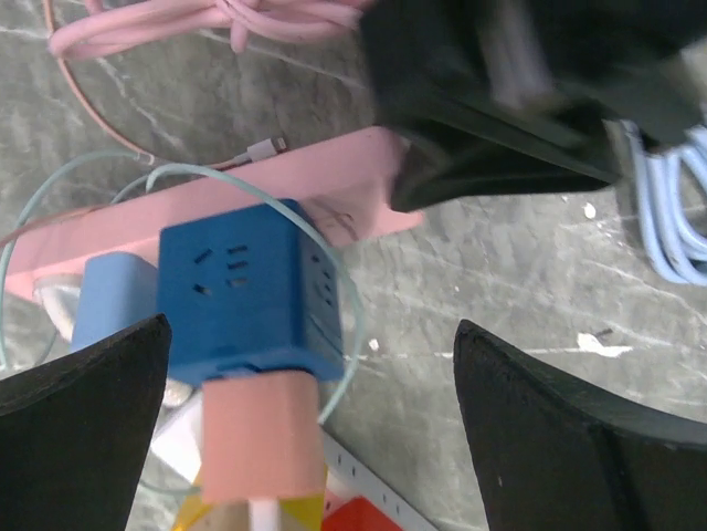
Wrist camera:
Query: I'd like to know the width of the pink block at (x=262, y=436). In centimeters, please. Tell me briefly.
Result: It's about 4.0 cm across.
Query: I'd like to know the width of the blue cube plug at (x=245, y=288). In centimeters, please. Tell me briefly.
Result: It's about 6.7 cm across.
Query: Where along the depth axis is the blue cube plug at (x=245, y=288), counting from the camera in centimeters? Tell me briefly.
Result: Roughly 16.6 cm.
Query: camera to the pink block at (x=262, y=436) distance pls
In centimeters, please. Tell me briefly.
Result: The pink block at (x=262, y=436) sits about 15.6 cm away.
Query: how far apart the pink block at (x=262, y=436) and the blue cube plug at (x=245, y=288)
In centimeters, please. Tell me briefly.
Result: 5.0 cm or so.
